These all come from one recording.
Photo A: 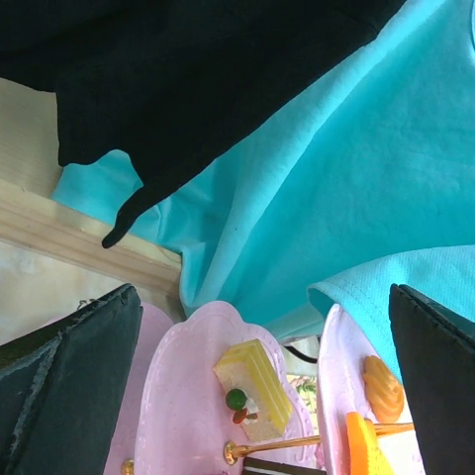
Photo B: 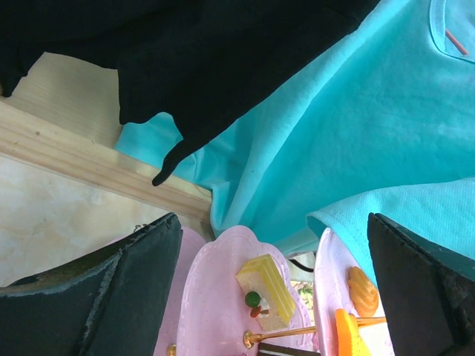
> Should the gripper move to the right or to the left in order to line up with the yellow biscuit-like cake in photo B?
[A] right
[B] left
[A]
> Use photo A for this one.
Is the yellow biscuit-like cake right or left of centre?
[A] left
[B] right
[B]
